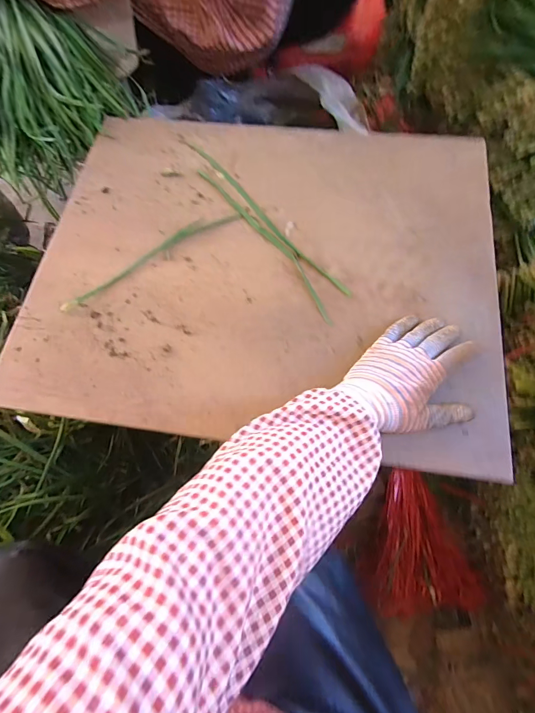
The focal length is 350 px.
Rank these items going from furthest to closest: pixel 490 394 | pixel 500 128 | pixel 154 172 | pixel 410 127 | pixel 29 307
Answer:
pixel 410 127 > pixel 500 128 > pixel 154 172 > pixel 29 307 > pixel 490 394

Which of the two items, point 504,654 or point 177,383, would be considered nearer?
point 177,383

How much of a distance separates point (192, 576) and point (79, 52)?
0.787m

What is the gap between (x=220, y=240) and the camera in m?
0.479

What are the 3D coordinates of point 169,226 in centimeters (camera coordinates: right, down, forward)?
(-13.8, -18.2, 49.5)

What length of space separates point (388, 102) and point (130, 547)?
55.39 inches

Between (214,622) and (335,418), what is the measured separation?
0.563 feet

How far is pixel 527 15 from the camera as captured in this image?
57.1 centimetres

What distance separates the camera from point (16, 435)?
0.582m

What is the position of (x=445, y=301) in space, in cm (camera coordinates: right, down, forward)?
(21.6, -6.7, 42.9)

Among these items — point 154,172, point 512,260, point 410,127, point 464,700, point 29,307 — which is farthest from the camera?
point 410,127

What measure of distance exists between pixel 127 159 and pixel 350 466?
21.55 inches

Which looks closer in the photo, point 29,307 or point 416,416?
point 416,416

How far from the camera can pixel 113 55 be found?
0.618 meters

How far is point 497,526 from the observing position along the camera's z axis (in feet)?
1.957

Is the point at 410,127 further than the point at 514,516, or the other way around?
the point at 410,127

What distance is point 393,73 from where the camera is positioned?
117.3cm

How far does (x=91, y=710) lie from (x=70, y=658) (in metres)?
0.023

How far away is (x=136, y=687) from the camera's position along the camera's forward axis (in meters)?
0.152

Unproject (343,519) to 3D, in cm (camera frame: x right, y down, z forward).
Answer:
(6.0, 13.0, 28.3)

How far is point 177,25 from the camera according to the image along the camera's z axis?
750 mm

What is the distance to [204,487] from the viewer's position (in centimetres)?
24.1

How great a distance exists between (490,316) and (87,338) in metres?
0.487
